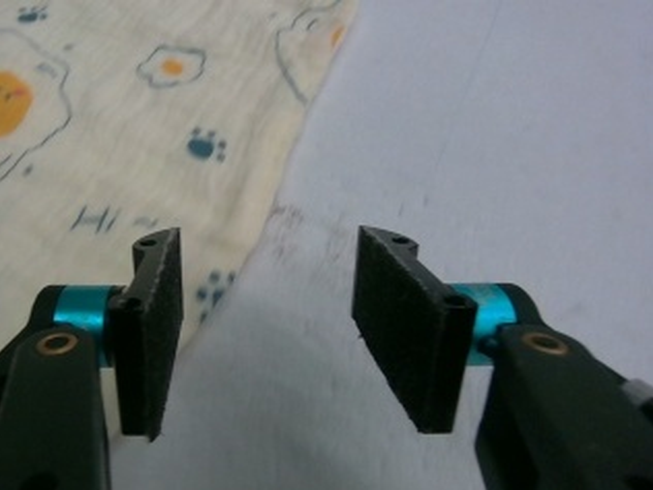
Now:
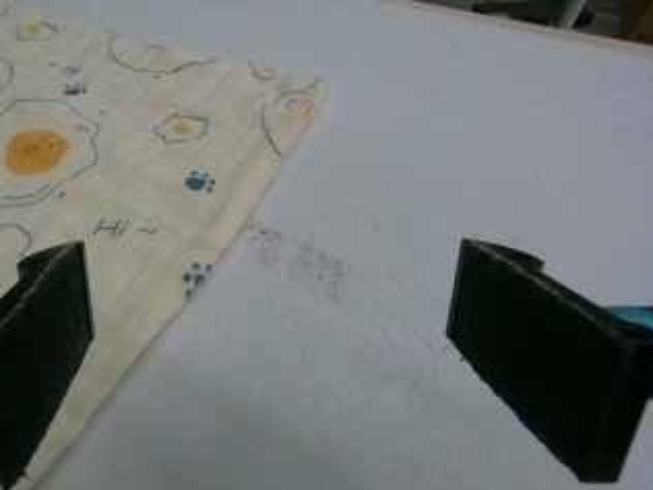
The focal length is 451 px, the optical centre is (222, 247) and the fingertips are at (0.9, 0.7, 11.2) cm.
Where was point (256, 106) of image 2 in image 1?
[268, 30]
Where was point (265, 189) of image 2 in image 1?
[290, 151]
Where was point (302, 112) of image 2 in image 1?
[329, 38]
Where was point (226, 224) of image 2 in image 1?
[250, 209]
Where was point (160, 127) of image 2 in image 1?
[144, 64]
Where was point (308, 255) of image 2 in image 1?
[339, 243]
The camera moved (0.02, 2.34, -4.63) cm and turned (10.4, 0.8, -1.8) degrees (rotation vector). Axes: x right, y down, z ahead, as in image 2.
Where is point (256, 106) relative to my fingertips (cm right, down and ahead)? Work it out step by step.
In image 1: (268, 30)
Lens distortion: small
With the camera's turn undone = (268, 30) rotated by (-10.4, -0.8, 1.8) degrees = (264, 125)
Disparity in y = 125 - 106 = 19 px
Pixels from centre = 125 - 247 = -122 px
Depth = (focal length × move down - pixels from centre × move ahead) / disparity = (451 × 2.34 - (-122) × (-4.63)) / 19 = (1055.34 - 564.86) / 19 = 490.48 / 19 = 25.8 cm
Right of the camera = (x - centre x) × depth / focal length = (256 - 222) × 25.8 / 451 = 1.9 cm
Down from the camera = (y - centre y) × depth / focal length = (106 - 247) × 25.8 / 451 = -8.1 cm
From the fingertips = (right, down, depth) - fingertips = (1.9, -8.1, 25.8) - (0.9, 0.7, 11.2) = (1.0, -8.8, 14.6) cm
Is that point where the fingertips would close? no
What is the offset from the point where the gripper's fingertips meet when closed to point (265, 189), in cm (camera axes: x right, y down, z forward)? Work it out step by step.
In image 1: (290, 151)
Lens distortion: small
With the camera's turn undone = (290, 151) rotated by (-10.4, -0.8, 1.8) degrees = (284, 236)
Disparity in y = 236 - 189 = 47 px
Pixels from centre = 236 - 247 = -11 px
Depth = (focal length × move down - pixels from centre × move ahead) / disparity = (451 × 2.34 - (-11) × (-4.63)) / 47 = (1055.34 - 50.93) / 47 = 1004.41 / 47 = 21.4 cm
Right of the camera = (x - centre x) × depth / focal length = (265 - 222) × 21.4 / 451 = 2.0 cm
Down from the camera = (y - centre y) × depth / focal length = (189 - 247) × 21.4 / 451 = -2.8 cm
From the fingertips = (right, down, depth) - fingertips = (2.0, -2.8, 21.4) - (0.9, 0.7, 11.2) = (1.1, -3.5, 10.2) cm
Is that point where the fingertips would close? no
